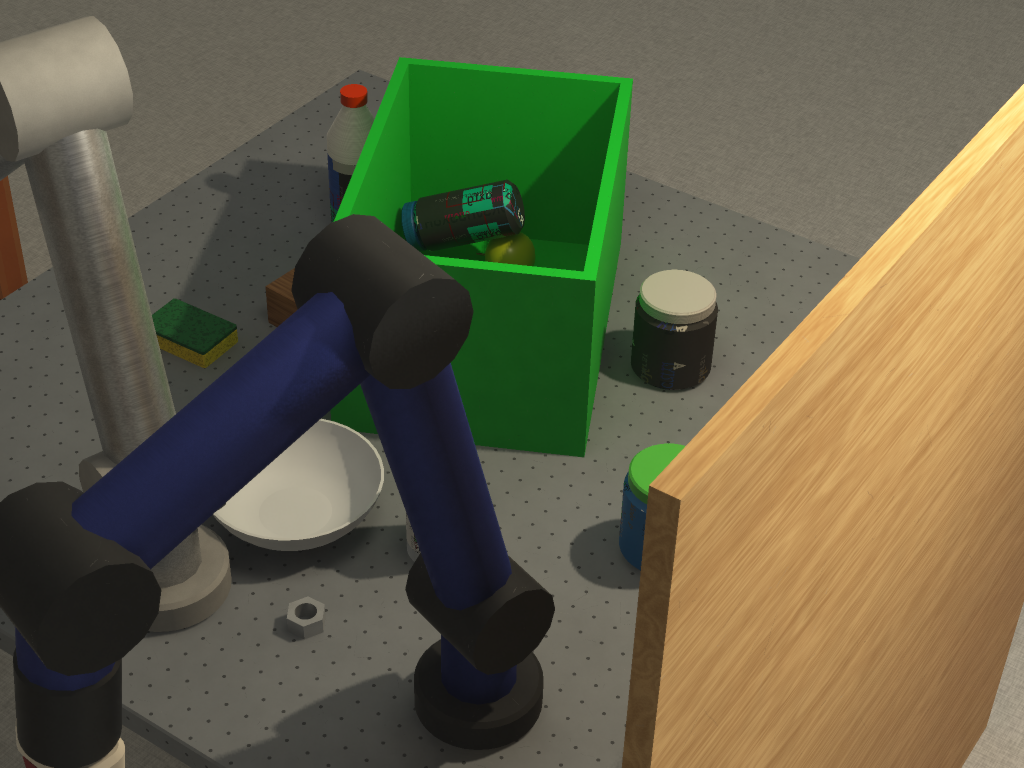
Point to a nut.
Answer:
[303,610]

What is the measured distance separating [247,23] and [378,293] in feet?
9.271

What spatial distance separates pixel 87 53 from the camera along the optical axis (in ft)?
4.387

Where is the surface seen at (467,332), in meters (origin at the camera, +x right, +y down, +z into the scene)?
(-0.030, -0.035, 1.181)

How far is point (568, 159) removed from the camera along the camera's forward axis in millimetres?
1985

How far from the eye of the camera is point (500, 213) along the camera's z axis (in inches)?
75.37

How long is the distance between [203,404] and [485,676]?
44.2cm

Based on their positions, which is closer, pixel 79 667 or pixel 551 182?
pixel 79 667

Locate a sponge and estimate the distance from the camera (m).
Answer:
(193,333), 1.873 m

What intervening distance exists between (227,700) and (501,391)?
0.415 metres

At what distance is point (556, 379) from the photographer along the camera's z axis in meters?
1.713

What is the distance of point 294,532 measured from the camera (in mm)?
1674

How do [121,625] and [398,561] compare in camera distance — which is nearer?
[121,625]

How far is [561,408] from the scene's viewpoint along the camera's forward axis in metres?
1.735

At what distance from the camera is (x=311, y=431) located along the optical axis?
1735 mm

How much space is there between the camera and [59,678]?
1.115 metres

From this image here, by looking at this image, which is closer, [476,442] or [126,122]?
[126,122]

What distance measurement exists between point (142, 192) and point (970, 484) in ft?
6.781

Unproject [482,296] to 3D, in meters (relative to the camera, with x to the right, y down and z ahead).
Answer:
(-0.028, -0.083, 1.662)
